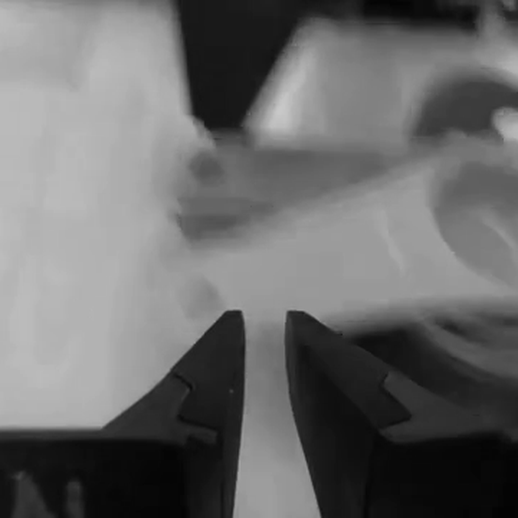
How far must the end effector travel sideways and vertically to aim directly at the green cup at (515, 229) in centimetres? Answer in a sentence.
Jog 7.2 cm right and 1.8 cm up.
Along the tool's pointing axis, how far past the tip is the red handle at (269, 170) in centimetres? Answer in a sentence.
It's 4.1 cm.
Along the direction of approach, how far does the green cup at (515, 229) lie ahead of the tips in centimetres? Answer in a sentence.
The green cup at (515, 229) is 2.9 cm ahead.
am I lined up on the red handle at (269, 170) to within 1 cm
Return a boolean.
False
